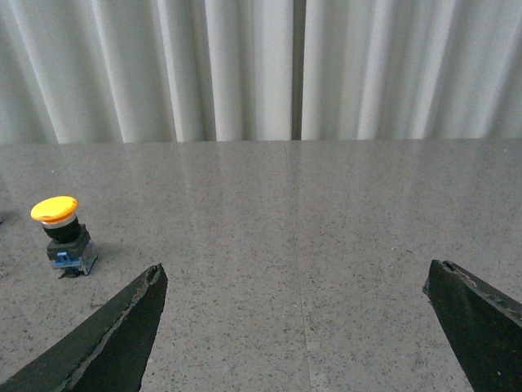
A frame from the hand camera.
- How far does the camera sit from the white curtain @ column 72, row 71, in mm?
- 627 millimeters
